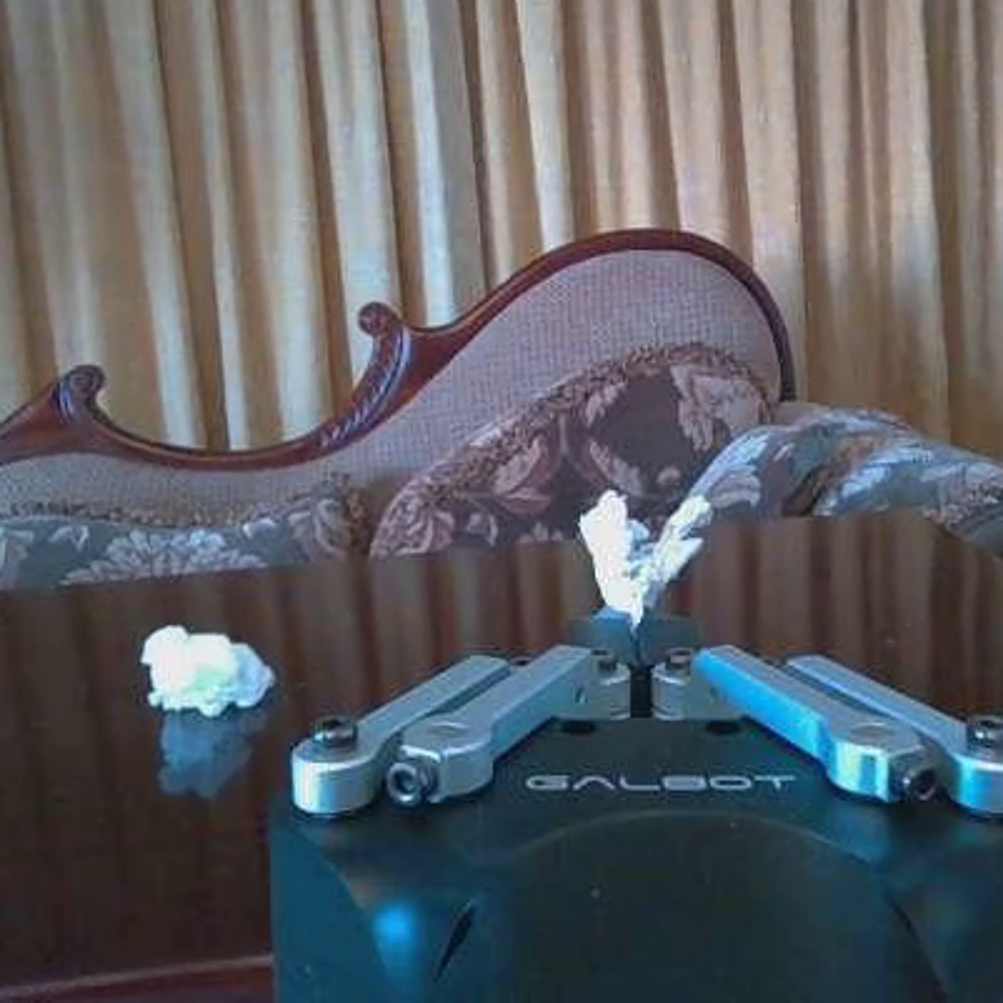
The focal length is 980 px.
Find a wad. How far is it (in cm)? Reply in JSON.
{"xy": [203, 669], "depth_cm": 48.8}
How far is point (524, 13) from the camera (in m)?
2.368
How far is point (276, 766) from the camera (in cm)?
43.9
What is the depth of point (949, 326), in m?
2.551
